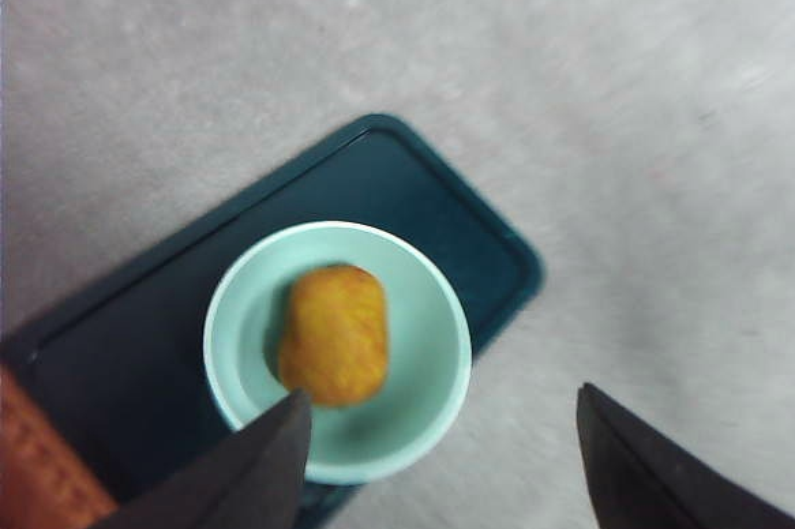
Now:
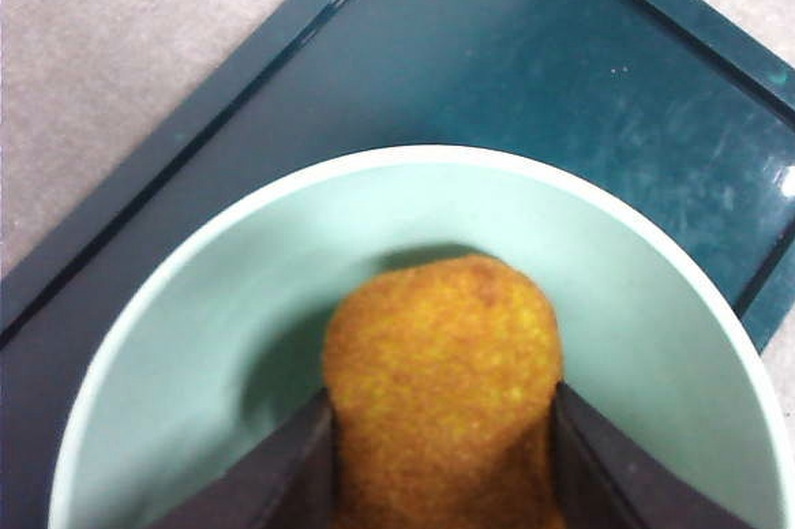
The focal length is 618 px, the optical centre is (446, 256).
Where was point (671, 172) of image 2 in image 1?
[458, 265]
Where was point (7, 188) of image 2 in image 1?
[142, 217]
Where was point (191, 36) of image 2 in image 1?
[243, 166]
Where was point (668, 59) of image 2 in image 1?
[464, 218]
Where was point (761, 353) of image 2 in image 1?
[487, 352]
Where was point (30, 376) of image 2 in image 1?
[142, 302]
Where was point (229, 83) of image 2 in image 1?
[260, 190]
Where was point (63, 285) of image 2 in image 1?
[165, 264]
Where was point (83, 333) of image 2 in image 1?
[172, 287]
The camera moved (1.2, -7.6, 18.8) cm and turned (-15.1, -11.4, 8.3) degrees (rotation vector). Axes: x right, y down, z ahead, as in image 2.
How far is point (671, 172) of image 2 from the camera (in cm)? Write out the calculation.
Same point in image 1: (458, 265)
Lens distortion: small
Without the rotation = (458, 265) rotated by (15.1, 11.4, -8.3) degrees = (575, 86)
Parallax in x = 575 − 671 = -96 px
Pixels from centre = 575 − 446 = 129 px
Depth = (focal length × move right − pixels from centre × move ahead) / parallax = (618 × 1.2 − 129 × 18.8) / (-96) = (741.6 − 2425.2) / (-96) = -1683.6 / (-96) = 17.5 cm
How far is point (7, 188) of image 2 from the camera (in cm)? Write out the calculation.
Same point in image 1: (142, 217)
Lens distortion: small
Without the rotation = (142, 217) rotated by (15.1, 11.4, -8.3) degrees = (260, 92)
Parallax in x = 260 − 7 = 253 px
Pixels from centre = 260 − 446 = -186 px
Depth = (focal length × move right − pixels from centre × move ahead) / parallax = (618 × 1.2 − (-186) × 18.8) / 253 = (741.6 − (-3496.8)) / 253 = 4238.4 / 253 = 16.8 cm
